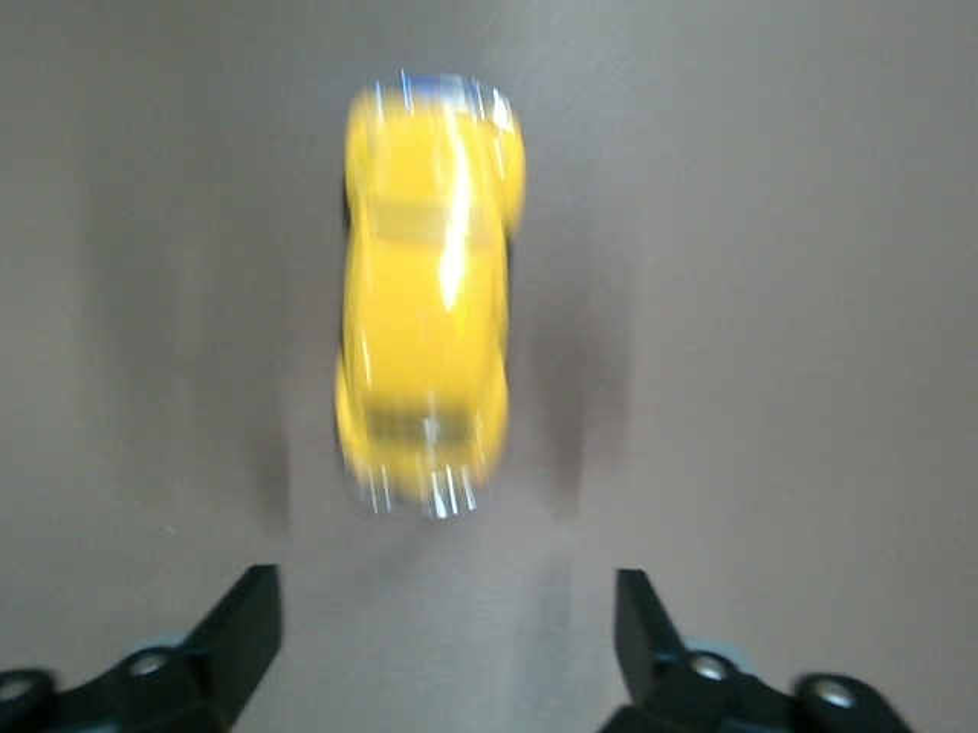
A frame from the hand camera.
Do you know how wide the yellow beetle car is in centimeters? 4.0
What depth would a depth sensor at the camera report for the yellow beetle car in centimeters? 13.7
Looking at this picture, how long is the yellow beetle car in centimeters? 12.2
